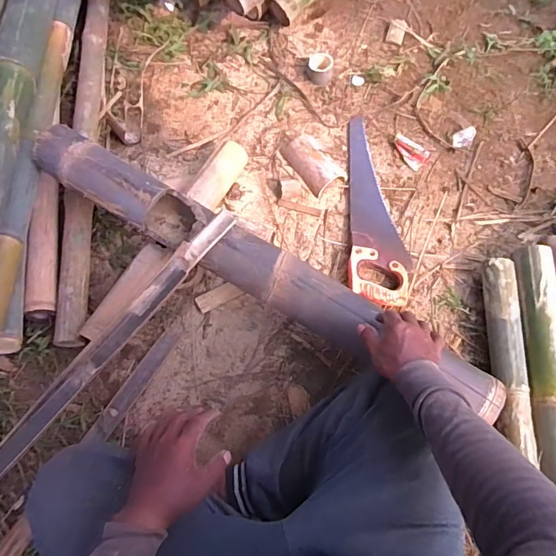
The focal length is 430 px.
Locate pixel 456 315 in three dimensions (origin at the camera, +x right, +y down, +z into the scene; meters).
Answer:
(0.346, 0.073, 0.832)

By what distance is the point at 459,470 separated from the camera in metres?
0.450

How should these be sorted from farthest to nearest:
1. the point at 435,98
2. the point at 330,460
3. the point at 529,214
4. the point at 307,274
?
1. the point at 435,98
2. the point at 529,214
3. the point at 307,274
4. the point at 330,460

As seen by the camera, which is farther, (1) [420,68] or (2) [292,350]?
(1) [420,68]

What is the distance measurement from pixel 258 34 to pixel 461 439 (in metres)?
1.082

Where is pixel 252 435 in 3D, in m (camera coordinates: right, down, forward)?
(-0.045, 0.281, 0.768)

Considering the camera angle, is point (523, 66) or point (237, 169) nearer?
point (237, 169)

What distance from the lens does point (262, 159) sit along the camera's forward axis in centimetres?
97.5

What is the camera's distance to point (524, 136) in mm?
991

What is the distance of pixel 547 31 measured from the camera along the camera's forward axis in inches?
42.58

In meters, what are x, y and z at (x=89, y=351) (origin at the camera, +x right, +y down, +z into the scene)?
(-0.296, 0.116, 0.675)

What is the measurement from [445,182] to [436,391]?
58.3 cm

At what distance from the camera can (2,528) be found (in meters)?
0.716

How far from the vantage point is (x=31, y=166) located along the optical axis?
0.802 m

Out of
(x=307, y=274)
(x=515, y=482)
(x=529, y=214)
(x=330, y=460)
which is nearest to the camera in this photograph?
(x=515, y=482)

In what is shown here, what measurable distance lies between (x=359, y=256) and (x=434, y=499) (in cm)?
45.0

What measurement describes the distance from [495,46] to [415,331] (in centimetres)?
89.5

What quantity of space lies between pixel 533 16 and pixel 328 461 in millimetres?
1223

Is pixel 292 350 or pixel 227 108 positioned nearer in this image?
pixel 292 350

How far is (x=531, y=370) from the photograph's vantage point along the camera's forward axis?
0.745m

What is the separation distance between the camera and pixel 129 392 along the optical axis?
77.6 cm

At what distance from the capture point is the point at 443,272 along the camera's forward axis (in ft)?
2.838
